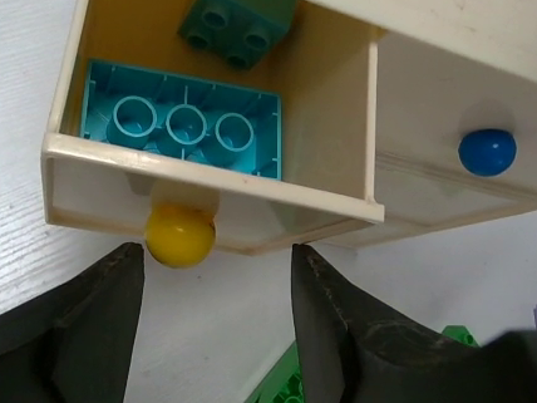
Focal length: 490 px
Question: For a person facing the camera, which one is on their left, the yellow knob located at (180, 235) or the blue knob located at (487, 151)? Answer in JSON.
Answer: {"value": "the blue knob"}

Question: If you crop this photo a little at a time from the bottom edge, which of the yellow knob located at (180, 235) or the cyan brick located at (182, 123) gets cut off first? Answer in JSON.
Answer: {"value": "the yellow knob"}

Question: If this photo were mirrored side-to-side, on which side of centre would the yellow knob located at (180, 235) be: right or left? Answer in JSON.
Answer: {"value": "right"}

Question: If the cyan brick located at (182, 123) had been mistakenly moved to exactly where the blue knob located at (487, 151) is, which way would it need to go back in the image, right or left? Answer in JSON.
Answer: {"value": "left"}

